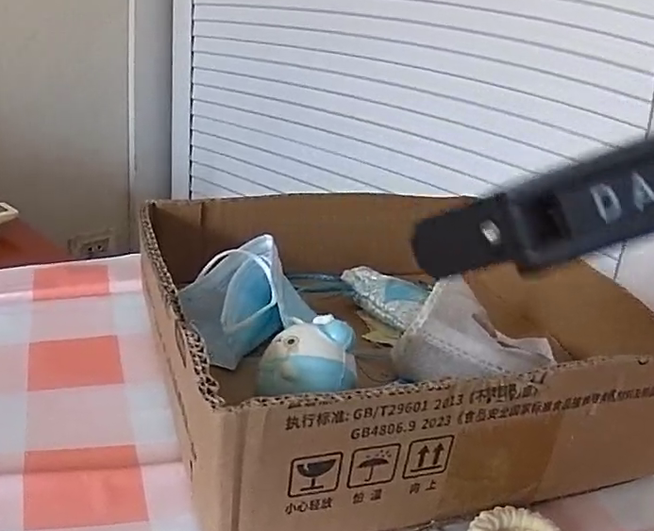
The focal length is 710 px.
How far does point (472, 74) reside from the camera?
26.92 inches

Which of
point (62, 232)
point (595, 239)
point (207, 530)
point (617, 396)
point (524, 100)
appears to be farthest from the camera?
point (62, 232)

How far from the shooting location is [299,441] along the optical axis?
239 mm

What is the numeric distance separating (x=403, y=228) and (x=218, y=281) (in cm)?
18.9

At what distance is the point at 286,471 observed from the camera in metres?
0.24

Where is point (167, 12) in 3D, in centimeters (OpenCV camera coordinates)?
(-22.4, -39.3, 101.1)

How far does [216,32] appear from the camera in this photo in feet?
3.14

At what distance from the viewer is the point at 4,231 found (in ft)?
2.33

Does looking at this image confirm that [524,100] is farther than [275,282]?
Yes

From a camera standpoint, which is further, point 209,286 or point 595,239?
point 209,286

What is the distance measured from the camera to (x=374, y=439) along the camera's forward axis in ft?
0.82

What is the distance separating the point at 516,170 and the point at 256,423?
511 mm

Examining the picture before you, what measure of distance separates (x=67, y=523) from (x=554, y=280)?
32.1 centimetres

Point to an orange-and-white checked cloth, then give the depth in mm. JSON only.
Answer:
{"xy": [65, 447], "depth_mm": 308}

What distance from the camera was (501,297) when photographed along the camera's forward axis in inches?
19.32

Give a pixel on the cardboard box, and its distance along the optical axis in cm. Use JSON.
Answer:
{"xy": [441, 447], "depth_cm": 26.5}

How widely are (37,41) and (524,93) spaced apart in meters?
0.66

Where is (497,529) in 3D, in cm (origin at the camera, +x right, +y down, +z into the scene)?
(7.5, 10.7, 27.8)

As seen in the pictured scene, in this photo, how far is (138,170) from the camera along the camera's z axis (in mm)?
1080
